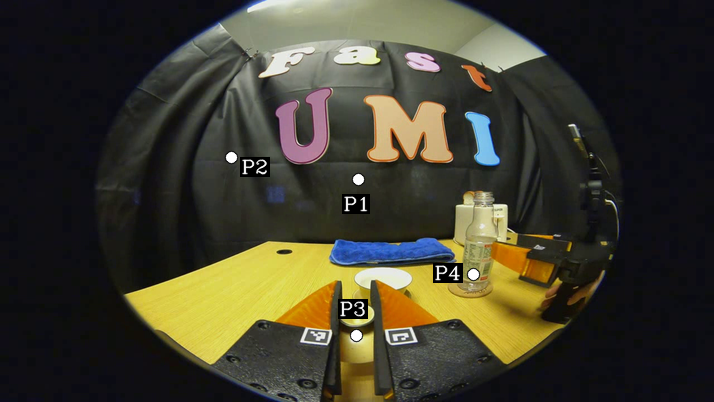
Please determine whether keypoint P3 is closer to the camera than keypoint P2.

Yep.

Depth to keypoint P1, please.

64.0 centimetres.

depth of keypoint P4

23.3 centimetres.

